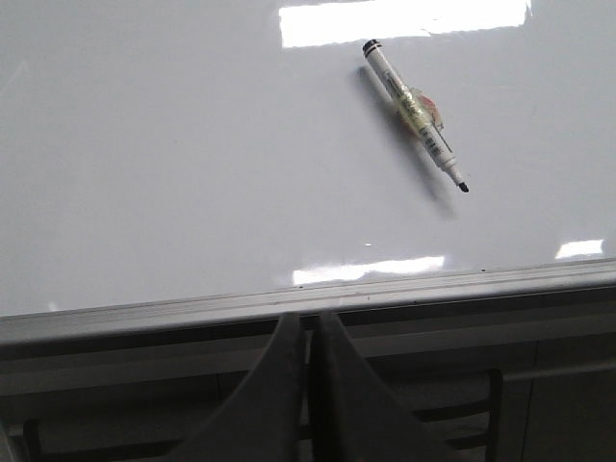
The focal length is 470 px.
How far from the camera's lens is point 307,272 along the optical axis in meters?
0.34

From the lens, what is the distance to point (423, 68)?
1.263 feet

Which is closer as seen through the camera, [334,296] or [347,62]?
[334,296]

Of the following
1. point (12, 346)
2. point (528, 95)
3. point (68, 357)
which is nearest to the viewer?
point (12, 346)

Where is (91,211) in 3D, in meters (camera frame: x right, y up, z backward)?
(-0.154, 0.000, -0.340)

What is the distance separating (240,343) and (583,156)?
306mm

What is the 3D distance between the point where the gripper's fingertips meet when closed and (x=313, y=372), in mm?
18

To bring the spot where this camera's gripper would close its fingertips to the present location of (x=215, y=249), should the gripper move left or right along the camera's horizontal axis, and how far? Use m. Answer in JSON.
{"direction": "left", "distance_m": 0.067}

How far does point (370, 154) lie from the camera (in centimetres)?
36.5

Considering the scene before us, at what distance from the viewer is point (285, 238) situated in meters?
0.35

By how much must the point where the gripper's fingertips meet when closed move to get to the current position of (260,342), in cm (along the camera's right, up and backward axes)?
(-3.7, -6.7, -24.9)

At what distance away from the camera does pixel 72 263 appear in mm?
332

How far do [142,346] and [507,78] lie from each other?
1.153ft

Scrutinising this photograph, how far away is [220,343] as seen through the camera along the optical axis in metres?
0.36

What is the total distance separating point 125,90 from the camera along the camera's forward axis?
1.187ft

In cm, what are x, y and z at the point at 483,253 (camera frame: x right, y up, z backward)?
(13.1, -3.1, -35.6)

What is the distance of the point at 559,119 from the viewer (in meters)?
0.38

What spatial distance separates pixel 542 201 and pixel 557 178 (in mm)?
24

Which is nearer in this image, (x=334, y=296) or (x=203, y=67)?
(x=334, y=296)

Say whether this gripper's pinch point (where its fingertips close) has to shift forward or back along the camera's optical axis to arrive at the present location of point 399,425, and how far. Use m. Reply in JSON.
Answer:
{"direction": "back", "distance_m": 0.047}

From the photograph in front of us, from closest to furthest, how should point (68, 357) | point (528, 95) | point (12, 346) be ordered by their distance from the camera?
point (12, 346) → point (68, 357) → point (528, 95)

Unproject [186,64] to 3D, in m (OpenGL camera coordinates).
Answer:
(-0.095, 0.115, -0.371)

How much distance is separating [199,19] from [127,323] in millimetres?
239

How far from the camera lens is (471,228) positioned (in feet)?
1.18

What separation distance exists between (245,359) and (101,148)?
19.4 centimetres

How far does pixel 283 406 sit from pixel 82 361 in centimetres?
33.5

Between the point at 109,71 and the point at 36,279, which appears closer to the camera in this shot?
the point at 36,279
